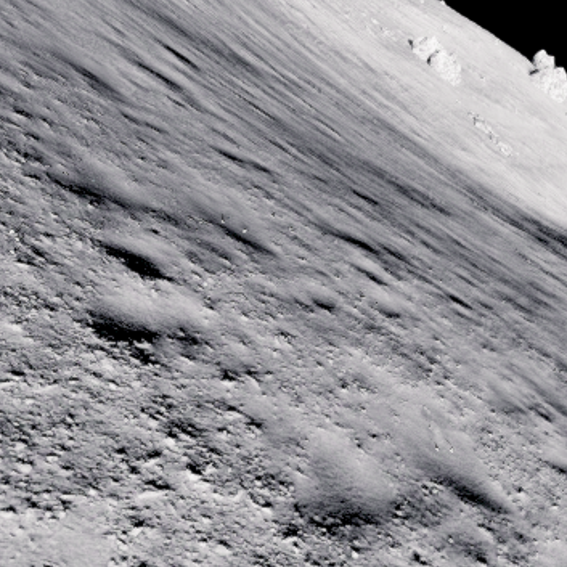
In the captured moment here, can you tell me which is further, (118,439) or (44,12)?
(44,12)

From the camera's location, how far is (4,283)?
13.4ft

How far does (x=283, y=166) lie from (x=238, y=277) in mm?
5511

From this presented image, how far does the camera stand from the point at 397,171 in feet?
64.6

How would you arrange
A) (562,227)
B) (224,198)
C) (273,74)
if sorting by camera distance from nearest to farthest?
(224,198) → (273,74) → (562,227)

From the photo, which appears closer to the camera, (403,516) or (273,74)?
(403,516)

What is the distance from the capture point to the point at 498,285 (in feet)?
41.4

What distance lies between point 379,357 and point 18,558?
14.0 feet

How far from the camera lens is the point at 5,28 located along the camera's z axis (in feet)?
28.7

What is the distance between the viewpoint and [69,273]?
4517 mm

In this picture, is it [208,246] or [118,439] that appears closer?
[118,439]

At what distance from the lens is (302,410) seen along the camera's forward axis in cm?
448

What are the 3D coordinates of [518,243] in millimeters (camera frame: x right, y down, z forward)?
(10295, -1745, 21557)

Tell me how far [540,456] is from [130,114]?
7642mm

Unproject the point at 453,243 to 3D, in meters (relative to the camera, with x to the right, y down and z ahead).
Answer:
(4.78, -1.09, 14.00)

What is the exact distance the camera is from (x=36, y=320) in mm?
3908

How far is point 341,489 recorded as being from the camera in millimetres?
3901

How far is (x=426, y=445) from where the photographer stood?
4.98 meters

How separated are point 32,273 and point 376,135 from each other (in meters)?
22.5

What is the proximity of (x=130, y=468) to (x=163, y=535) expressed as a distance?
483mm

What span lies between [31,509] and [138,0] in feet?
55.4

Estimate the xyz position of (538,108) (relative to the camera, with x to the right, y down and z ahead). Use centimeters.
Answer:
(3639, -2459, 7174)

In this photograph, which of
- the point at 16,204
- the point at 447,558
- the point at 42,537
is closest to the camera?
the point at 42,537
